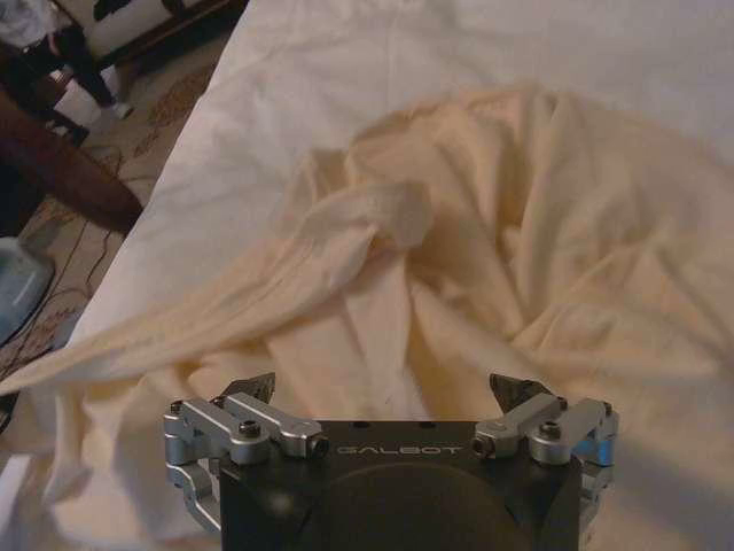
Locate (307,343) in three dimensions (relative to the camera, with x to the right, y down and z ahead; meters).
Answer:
(-0.042, 0.051, 0.352)

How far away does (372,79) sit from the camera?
1.871 ft

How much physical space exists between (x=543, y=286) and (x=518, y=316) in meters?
0.03

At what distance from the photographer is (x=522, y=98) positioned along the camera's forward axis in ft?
1.29

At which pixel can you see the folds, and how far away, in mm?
[459, 253], 339 mm

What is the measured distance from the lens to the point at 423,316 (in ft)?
1.02

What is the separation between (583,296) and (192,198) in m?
0.52

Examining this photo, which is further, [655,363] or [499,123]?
[499,123]

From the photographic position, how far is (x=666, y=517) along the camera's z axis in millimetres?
211

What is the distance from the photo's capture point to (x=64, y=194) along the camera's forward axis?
2.527ft

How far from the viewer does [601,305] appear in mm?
251

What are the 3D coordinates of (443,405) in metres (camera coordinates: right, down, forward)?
(0.051, 0.080, 0.283)

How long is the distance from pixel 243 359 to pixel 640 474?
0.28 meters

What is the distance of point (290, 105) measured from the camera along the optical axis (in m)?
0.63

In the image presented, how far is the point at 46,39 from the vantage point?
292.0cm

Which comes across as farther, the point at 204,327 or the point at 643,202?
the point at 204,327

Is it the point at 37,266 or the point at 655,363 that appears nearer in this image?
the point at 655,363

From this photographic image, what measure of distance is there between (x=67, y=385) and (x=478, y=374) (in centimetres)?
37.1
